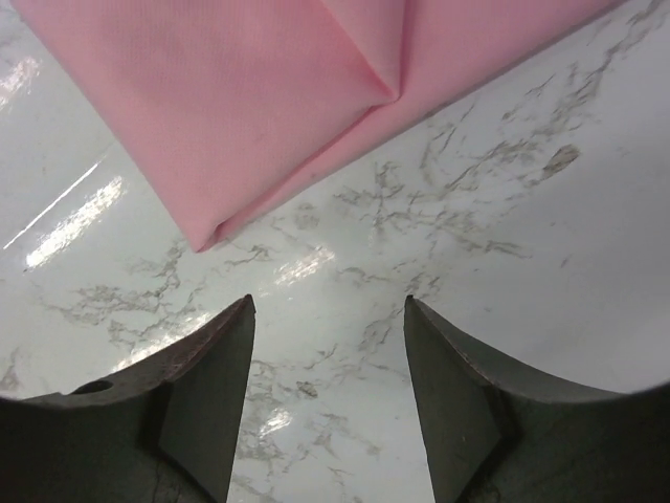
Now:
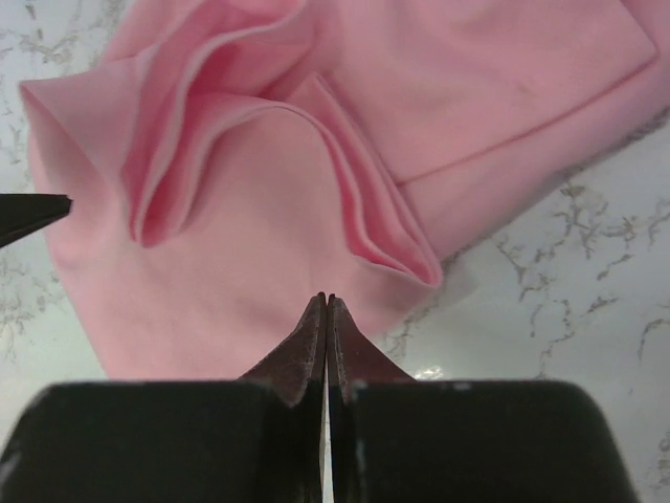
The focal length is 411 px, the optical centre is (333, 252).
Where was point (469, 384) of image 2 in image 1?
on the gripper
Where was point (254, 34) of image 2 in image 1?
out of view
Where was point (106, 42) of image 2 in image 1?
out of view
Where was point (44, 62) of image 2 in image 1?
out of view
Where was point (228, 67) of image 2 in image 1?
out of view
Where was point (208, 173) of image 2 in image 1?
out of view
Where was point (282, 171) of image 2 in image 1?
out of view
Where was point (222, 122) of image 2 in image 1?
out of view
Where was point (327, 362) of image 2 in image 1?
on the gripper
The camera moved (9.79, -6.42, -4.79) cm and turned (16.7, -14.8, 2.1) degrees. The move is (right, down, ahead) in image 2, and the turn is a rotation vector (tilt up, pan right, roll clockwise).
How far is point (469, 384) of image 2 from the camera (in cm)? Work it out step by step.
Match in image 1: it moves with the camera, so can't triangulate
Estimated depth: about 3.5 cm
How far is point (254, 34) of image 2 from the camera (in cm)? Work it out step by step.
Match in image 1: out of view, so can't triangulate
Estimated depth: about 15.7 cm
